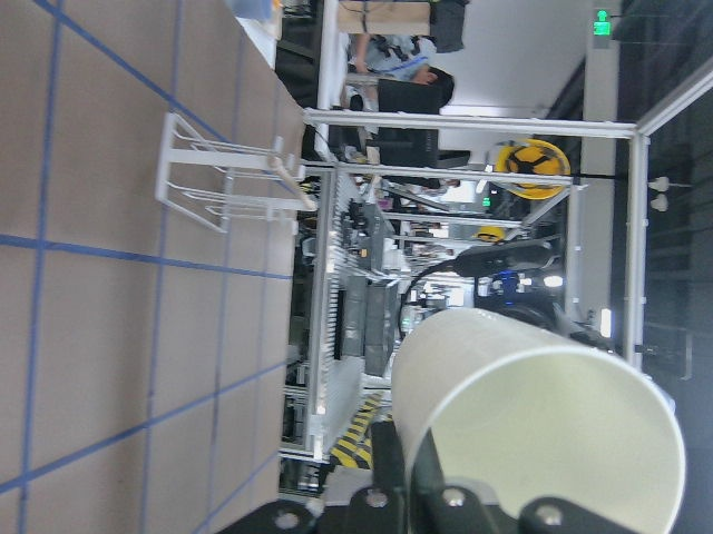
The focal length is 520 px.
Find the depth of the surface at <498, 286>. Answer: 49.0 cm
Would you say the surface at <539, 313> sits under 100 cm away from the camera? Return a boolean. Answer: True
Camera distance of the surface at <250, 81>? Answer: 105.2 cm
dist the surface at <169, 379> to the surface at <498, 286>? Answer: 56.7 cm
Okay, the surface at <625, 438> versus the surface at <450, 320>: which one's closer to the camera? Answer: The surface at <625, 438>
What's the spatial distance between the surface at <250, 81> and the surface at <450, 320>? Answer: 97.4 cm
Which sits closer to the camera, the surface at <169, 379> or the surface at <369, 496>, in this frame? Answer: The surface at <369, 496>
